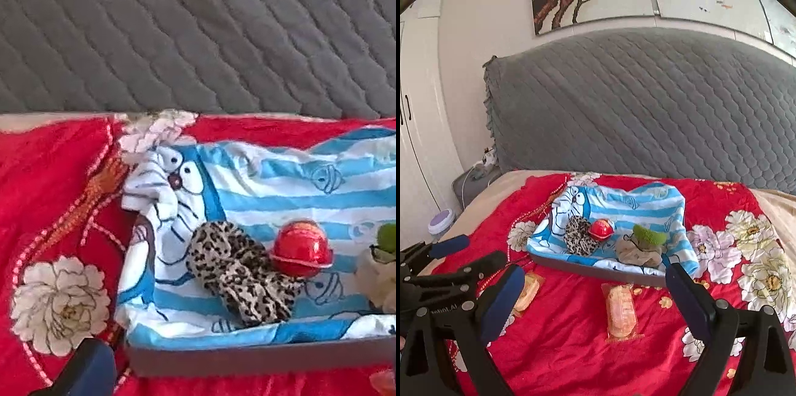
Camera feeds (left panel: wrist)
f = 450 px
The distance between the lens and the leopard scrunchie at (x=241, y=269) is 34.7 centimeters.
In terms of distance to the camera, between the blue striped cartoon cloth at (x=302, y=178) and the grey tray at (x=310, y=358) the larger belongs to the blue striped cartoon cloth.
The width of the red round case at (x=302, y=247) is 4.7 centimeters.
